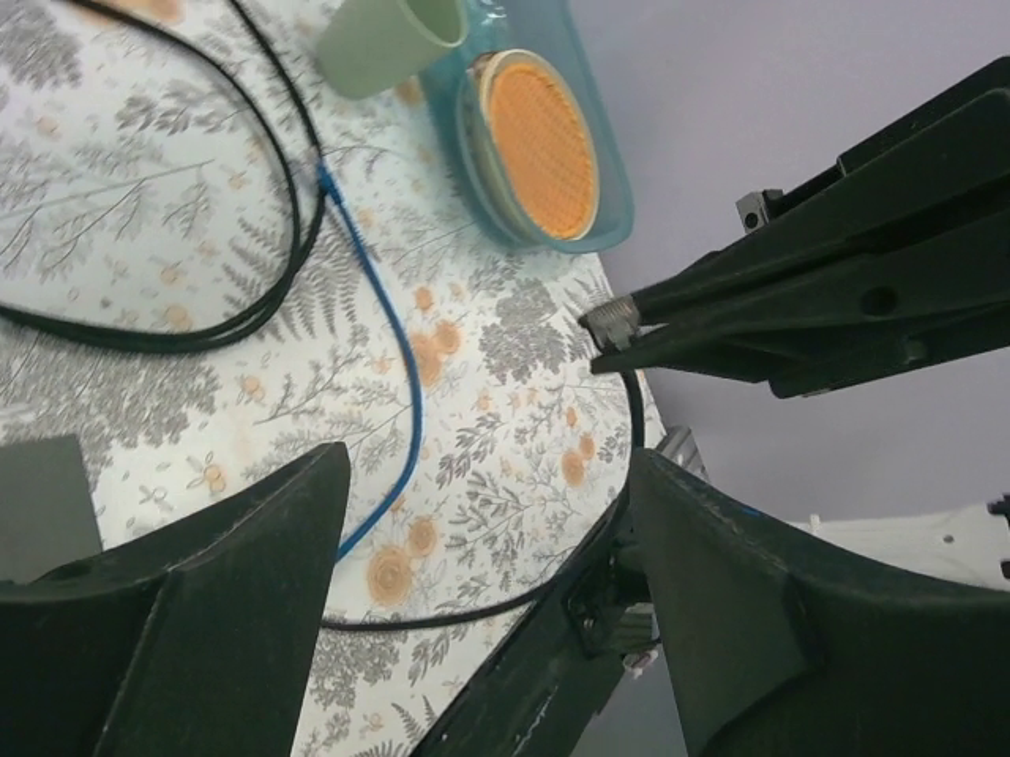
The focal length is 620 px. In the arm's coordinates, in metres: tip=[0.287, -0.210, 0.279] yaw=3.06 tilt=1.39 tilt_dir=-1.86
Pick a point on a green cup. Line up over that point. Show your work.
Green cup: at (376, 43)
Spot straight below the gripper: (97, 557)
Error right in the picture ~ 0.069 m
Error up in the picture ~ 0.371 m
Picture right, in the arm's axes = (cos(yaw), sin(yaw)) = (cos(3.06), sin(3.06)) = (-0.997, 0.082)
Picture up, in the arm's axes = (-sin(yaw), cos(yaw)) = (-0.082, -0.997)
Move = error right * picture right + error up * picture up = 0.069 * (-0.997, 0.082) + 0.371 * (-0.082, -0.997) = (-0.099, -0.364) m
Target = tip + move = (0.287, -0.210) + (-0.099, -0.364) = (0.188, -0.574) m
Distance to move = sqrt((-0.099)**2 + (-0.364)**2) = 0.377 m
Lined up to begin with (within 0.02 m)? 0.377 >= 0.02, so no
